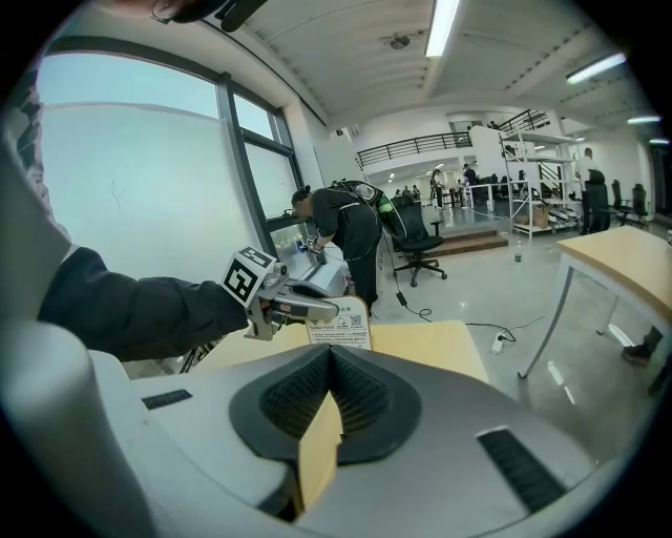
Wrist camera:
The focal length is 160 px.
Query: I need to know which is nearer the camera, the spot at pixel [290, 144] or the card stand at [341, 329]. Reply in plain English.
Result: Looks like the card stand at [341, 329].
Query: Between the spot at pixel [331, 244] and the spot at pixel [327, 132], which is nearer the lens? Reply in plain English.
Result: The spot at pixel [331, 244], it seems.
Query: Which one is more distant from the lens: the spot at pixel [204, 211] or the spot at pixel [384, 292]? Reply in plain English.
Result: My answer is the spot at pixel [384, 292].
Query: How far into the scene is the spot at pixel [437, 266], counting from the camera? Reply in plain English.
Result: Maybe 6.1 ft.
Query: The spot at pixel [331, 244] is how far from the spot at pixel [437, 266]? Reply in plain English.
Result: It comes to 4.7 ft.
Query: Roughly how far is the spot at pixel [327, 132] from the card stand at [341, 329] in the actual scene? Reply in plain English.
Result: I get 11.1 ft.
Query: Any idea how far the spot at pixel [383, 307] is from the spot at pixel [290, 144]? Reply in plain English.
Result: I'd say 7.1 ft.
